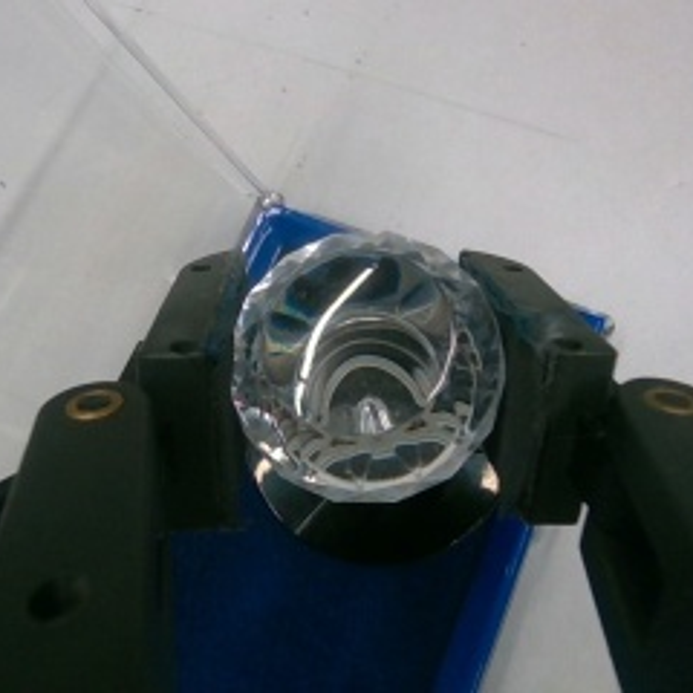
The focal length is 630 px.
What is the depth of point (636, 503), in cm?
7.0
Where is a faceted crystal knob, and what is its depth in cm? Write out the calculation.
Position in the image: (368, 353)
Opposite edges: (368, 235), (368, 500)
Size in pixels = 500 − 235 = 265 px
True size ≈ 4.2 cm
Depth = focal length × true size / size in pixels = 630 × 4.2 / 265 = 10.0 cm
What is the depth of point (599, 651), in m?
0.132
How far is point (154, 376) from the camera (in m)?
0.081
